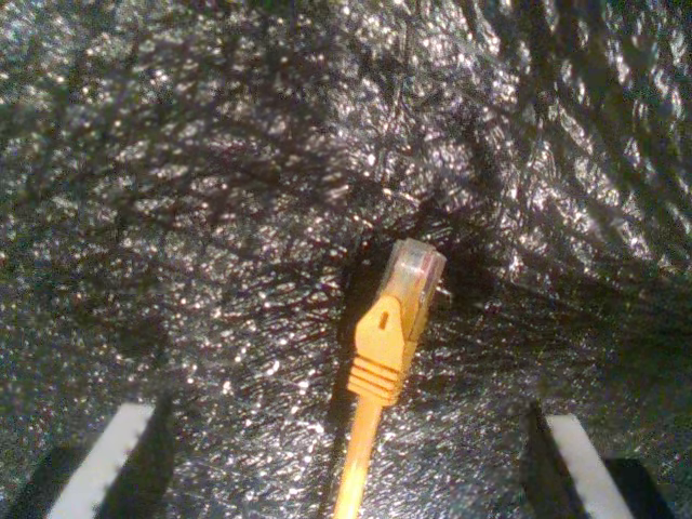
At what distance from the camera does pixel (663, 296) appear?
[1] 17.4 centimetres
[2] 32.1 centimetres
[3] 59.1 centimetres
1

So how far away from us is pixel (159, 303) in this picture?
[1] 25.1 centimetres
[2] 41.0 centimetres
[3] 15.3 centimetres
3

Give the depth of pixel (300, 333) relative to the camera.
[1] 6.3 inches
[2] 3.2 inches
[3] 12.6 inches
1

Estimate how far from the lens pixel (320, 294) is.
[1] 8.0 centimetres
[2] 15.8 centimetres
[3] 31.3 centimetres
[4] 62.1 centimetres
2

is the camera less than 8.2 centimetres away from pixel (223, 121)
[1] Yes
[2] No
2

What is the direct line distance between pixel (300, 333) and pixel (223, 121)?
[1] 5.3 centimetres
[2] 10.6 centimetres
1

